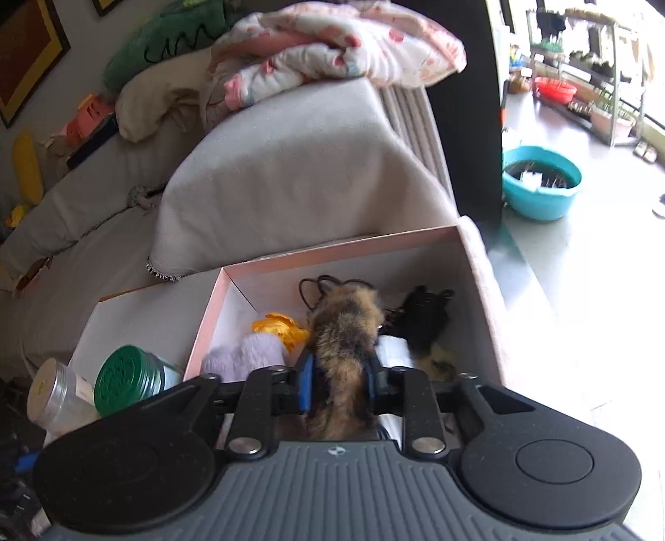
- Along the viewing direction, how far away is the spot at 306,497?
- roughly 4.4 centimeters
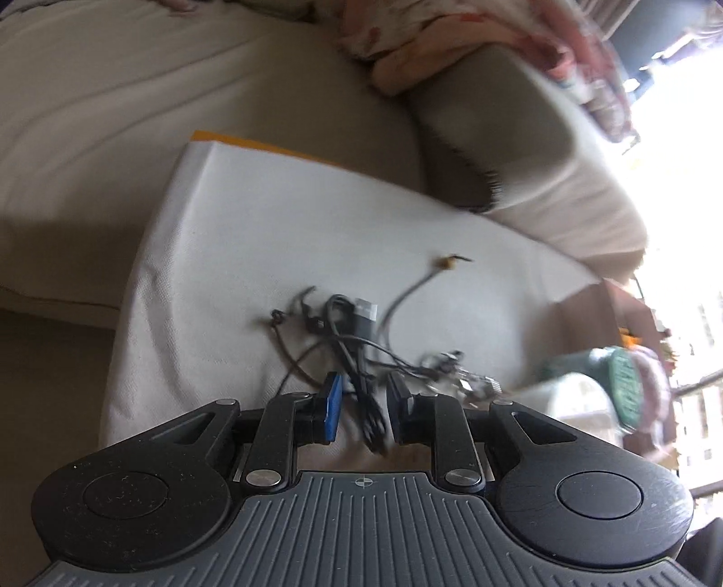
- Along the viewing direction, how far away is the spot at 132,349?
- roughly 13.3 centimeters
